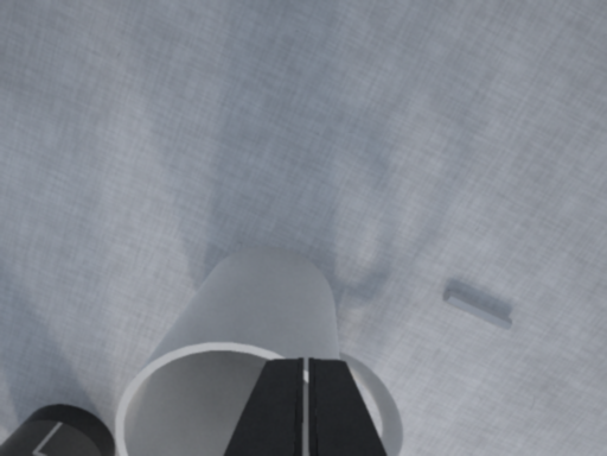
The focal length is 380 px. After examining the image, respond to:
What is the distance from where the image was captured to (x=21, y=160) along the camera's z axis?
0.705ft

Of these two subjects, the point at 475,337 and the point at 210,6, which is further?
the point at 475,337

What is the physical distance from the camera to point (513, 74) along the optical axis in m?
0.193

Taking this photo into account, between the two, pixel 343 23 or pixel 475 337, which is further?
pixel 475 337

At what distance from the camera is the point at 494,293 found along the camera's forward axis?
22.5 centimetres

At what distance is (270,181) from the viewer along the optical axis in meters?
0.212

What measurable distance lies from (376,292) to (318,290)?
0.048 m

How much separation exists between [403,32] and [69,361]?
285 mm

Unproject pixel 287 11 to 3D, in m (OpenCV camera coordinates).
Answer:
(-0.008, -0.109, 0.189)

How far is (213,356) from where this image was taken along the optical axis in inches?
8.93

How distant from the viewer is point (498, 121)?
0.654 feet

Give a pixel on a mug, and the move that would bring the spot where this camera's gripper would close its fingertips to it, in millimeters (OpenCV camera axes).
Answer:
(217, 385), offset (-49, 58, 128)

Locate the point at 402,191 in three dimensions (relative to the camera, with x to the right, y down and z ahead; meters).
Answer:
(0.056, -0.020, 0.211)

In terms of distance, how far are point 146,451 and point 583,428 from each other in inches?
10.62

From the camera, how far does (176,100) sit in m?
0.203

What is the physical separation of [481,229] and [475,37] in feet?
0.332

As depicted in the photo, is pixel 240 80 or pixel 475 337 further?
pixel 475 337

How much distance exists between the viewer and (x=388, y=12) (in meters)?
0.188
